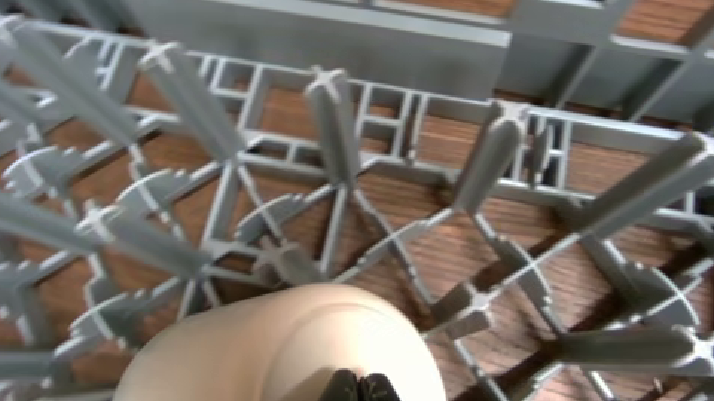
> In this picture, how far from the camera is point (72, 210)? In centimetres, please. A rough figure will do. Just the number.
22
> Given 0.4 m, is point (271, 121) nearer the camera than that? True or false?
True.
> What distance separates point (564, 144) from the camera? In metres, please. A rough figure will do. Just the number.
0.21
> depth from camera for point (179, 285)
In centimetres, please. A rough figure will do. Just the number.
20
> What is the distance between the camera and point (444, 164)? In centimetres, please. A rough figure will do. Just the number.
22
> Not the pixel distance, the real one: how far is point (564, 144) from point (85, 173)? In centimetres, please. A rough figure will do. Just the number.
22
